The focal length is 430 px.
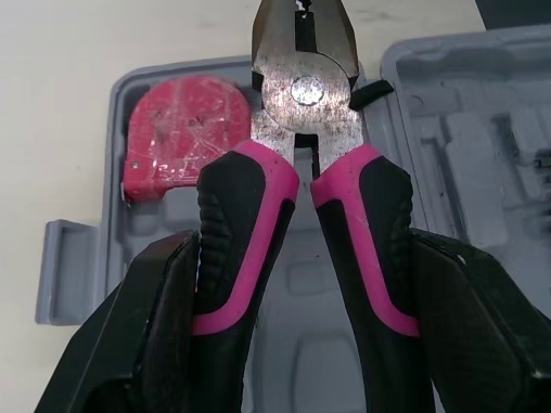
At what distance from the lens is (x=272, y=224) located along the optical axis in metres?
0.088

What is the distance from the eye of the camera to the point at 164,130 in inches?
7.48

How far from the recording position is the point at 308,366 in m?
0.167

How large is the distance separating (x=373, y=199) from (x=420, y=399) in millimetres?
39

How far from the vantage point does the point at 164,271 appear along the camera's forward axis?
0.251 feet

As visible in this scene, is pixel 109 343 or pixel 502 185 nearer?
pixel 109 343

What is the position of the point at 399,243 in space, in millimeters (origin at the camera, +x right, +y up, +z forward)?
(25, -7, 85)

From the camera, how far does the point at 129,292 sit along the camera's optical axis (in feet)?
0.231

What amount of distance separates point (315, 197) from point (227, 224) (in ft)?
0.073

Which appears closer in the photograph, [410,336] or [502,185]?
[410,336]

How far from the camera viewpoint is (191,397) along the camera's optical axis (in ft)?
0.275

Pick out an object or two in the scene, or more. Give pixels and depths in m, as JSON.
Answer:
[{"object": "red tape measure", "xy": [181, 136], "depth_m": 0.188}, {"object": "pliers", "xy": [304, 103], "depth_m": 0.102}]

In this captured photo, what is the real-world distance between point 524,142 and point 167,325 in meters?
0.176

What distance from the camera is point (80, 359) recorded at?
60mm

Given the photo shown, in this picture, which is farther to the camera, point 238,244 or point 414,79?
point 414,79

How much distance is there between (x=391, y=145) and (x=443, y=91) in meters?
0.043

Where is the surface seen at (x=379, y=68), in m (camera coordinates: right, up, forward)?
(0.053, 0.070, 0.219)

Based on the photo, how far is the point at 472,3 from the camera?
0.755 ft
